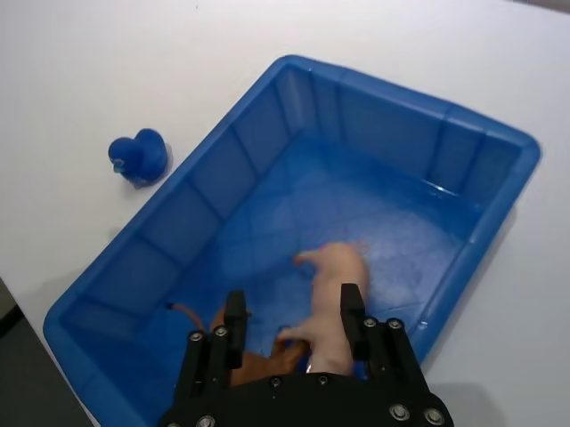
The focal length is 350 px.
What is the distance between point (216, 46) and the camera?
39.0 cm

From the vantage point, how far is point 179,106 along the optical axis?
1.197 feet

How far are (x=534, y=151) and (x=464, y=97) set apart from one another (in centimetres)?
13.1

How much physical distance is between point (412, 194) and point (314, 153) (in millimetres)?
83

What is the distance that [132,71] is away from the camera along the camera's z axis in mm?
405

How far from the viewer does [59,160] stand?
36.3 cm

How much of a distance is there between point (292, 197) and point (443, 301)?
0.466 feet

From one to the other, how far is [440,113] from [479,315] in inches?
4.93

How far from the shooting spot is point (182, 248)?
0.820 feet

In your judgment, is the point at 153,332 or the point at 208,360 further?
the point at 153,332

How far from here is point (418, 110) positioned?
8.17 inches

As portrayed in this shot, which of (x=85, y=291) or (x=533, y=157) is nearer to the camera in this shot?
(x=533, y=157)

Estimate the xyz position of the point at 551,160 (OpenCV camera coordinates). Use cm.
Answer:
(19.3, -3.8, 24.9)

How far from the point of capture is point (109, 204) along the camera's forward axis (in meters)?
0.322

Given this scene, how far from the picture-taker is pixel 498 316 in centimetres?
21.2

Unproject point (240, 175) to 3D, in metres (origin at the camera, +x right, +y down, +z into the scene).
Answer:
(-0.032, -0.029, 0.266)

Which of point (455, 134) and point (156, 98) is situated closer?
point (455, 134)

